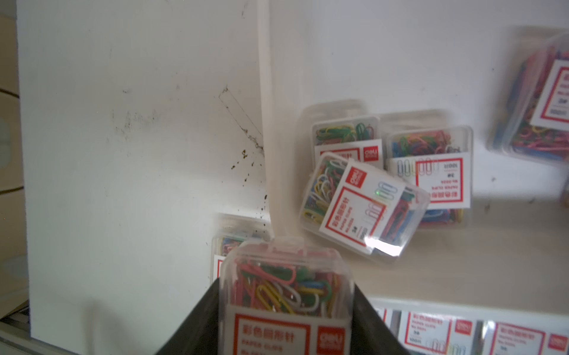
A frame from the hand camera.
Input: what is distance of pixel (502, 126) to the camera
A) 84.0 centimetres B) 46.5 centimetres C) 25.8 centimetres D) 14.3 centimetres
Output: D)
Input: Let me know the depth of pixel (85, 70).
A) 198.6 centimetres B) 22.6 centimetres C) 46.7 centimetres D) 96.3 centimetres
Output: B)
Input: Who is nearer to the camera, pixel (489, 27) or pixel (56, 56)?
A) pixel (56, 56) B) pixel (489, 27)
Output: B)
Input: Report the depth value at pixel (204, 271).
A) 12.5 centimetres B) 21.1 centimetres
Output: B)
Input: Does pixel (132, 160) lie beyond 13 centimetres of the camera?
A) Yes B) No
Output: A)
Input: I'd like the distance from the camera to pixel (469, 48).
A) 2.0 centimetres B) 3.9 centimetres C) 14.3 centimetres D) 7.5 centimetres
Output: C)
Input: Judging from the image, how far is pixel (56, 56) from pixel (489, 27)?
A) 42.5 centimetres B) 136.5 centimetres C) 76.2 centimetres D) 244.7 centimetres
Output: A)
